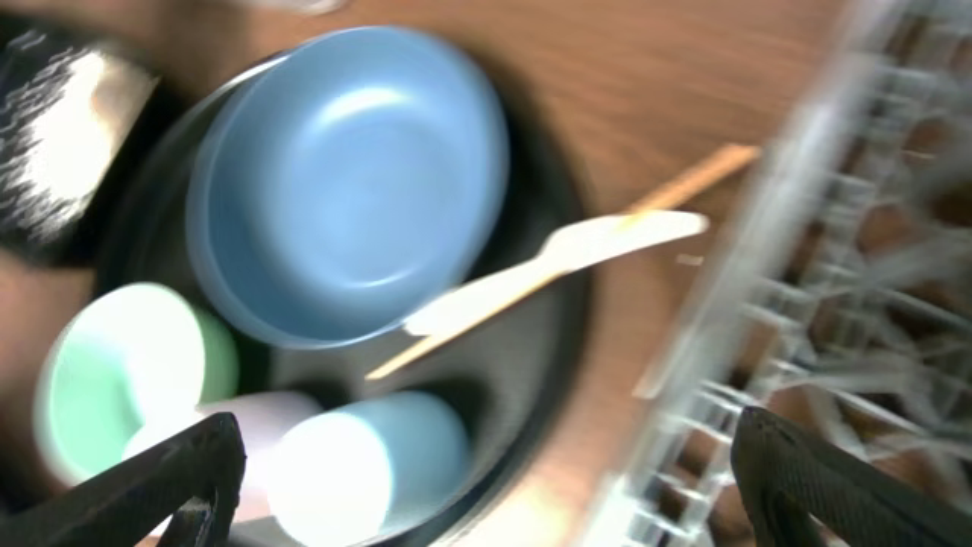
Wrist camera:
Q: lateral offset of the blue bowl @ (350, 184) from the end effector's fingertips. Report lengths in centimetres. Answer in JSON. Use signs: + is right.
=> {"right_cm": -9.2}
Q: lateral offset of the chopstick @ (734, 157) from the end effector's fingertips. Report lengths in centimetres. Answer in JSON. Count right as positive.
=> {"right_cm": 14.5}
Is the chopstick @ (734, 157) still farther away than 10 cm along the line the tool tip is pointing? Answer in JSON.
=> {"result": true}
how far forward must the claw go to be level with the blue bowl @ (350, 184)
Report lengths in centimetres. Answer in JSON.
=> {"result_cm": 26.2}
